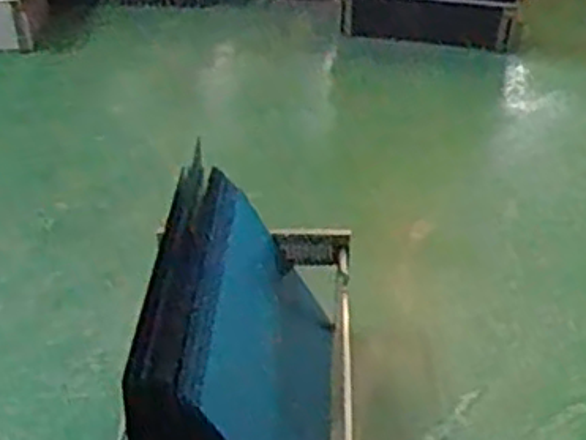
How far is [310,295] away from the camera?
1997 mm

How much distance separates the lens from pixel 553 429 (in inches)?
72.40

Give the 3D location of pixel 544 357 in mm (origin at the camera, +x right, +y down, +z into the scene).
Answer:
(554, 304, 1983)

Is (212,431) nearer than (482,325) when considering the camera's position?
Yes

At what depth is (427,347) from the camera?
2.017m

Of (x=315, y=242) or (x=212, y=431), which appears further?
(x=315, y=242)

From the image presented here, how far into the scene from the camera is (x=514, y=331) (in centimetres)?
206.1

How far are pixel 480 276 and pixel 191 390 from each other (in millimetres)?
1023

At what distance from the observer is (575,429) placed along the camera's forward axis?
1.832 metres

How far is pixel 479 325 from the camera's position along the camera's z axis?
2088 mm

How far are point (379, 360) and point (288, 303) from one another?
239mm

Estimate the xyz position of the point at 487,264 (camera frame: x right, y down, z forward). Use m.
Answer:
(0.491, 0.112, 2.277)

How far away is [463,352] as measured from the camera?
200.9 cm

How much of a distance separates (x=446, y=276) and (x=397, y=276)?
4.96 inches

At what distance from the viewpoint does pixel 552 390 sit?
190.7 cm

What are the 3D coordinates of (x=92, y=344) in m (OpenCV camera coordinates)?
(-0.452, 0.281, 2.007)

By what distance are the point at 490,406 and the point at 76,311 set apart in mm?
974

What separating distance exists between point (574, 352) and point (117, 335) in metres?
1.022

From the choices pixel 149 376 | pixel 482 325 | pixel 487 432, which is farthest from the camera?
pixel 482 325

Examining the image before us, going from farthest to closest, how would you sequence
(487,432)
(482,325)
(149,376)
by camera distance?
(482,325) → (487,432) → (149,376)

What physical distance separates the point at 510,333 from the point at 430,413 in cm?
33.3

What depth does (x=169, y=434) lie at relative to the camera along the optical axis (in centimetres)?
145.8

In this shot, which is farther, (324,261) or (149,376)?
(324,261)
